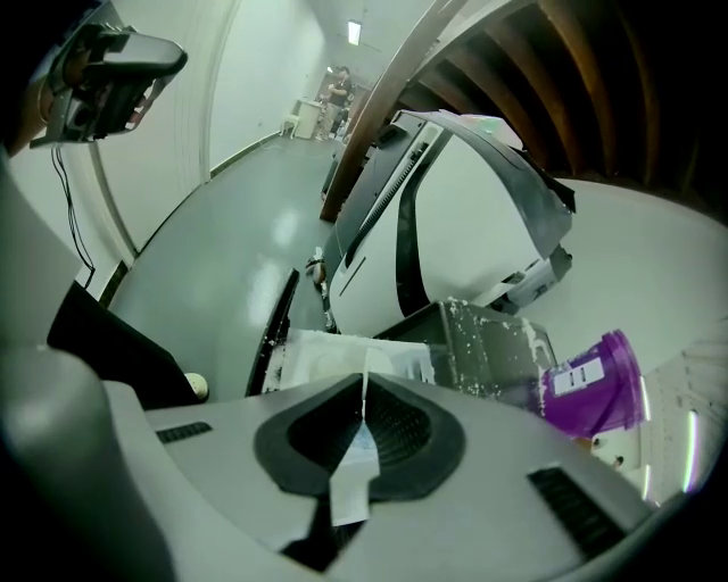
Q1. Taking depth into account, what's the distance between pixel column 305, row 134 and pixel column 243, row 271? I need it in centimeters. Leave out the unit.
A1. 360.3

Q2. I need to know which of pixel column 305, row 134 and pixel column 340, row 258 is farther from the camera.
A2. pixel column 305, row 134

Q3. Looking from the camera, how much further away is pixel column 281, row 280 than pixel column 410, row 349? I need it in centimeters. Leave out the unit.
A3. 87.1

Q4. How far into the scene is pixel column 243, row 271, counting from the camera? I need it in centimeters. Leave out the unit.
A4. 96.4

Q5. At what distance from the camera does pixel column 479, row 383 appear? I need it in centimeters. Leave out the unit.
A5. 13.0

Q6. Tell me the distance between the camera and pixel column 356, row 177. I need it in centimeters. Leave out the unit.
A6. 122.8

Q7. Estimate how far pixel column 479, row 383 lies from pixel column 340, row 258 in the physical scene. I need it in centimeters. Leave out the unit.
A7. 67.1

